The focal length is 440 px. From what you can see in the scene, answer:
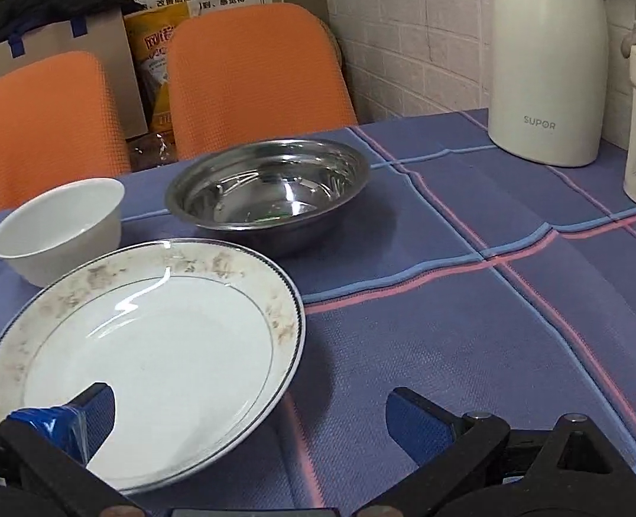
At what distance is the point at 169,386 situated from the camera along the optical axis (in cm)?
20.4

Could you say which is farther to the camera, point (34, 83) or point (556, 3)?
point (34, 83)

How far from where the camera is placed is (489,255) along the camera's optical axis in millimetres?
275

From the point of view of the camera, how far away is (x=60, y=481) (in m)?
0.057

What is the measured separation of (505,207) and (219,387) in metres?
0.251

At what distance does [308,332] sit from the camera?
0.232 m

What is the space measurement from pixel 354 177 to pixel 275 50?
0.670 m

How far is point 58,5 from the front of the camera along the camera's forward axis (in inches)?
32.70

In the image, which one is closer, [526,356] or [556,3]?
[526,356]

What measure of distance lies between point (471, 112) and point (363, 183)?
322mm

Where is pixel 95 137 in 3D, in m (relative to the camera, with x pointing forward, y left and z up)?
(0.746, 0.413, 0.237)

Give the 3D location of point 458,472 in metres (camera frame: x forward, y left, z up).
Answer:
(0.070, -0.026, -0.037)

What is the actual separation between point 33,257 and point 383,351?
0.226m

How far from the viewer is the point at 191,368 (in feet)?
0.701

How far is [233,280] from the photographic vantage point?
249mm

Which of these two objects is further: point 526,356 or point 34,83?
point 34,83

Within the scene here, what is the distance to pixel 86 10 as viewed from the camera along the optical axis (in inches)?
34.02

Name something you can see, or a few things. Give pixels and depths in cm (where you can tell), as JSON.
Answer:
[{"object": "plate", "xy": [150, 357], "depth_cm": 22.1}, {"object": "white bowl", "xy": [61, 233]}, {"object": "cream thermos jug", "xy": [546, 38], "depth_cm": 35.0}]
